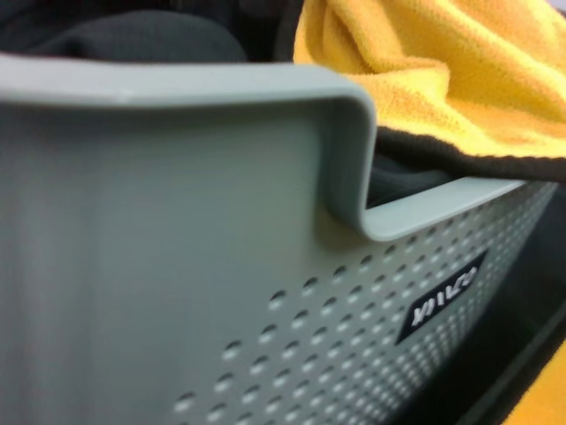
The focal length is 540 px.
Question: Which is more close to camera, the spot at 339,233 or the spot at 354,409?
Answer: the spot at 339,233

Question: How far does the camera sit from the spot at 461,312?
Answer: 22.0 cm

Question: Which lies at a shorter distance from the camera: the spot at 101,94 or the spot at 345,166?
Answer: the spot at 101,94

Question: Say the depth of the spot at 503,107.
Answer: 19.4 cm

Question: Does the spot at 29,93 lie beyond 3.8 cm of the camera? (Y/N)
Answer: Y

